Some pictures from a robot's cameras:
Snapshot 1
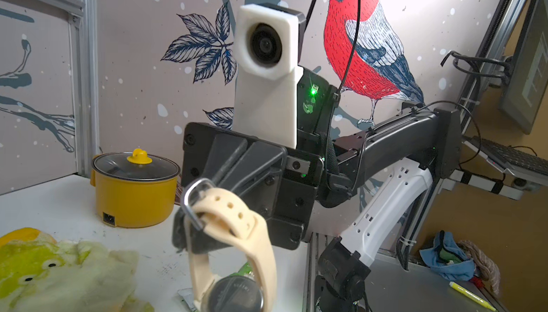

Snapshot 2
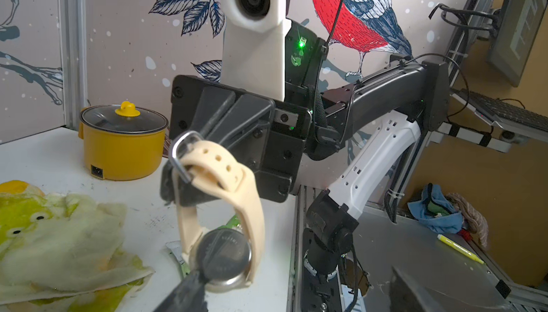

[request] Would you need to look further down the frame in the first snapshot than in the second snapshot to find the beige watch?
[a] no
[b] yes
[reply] b
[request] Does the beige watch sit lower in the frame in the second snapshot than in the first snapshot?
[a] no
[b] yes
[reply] a
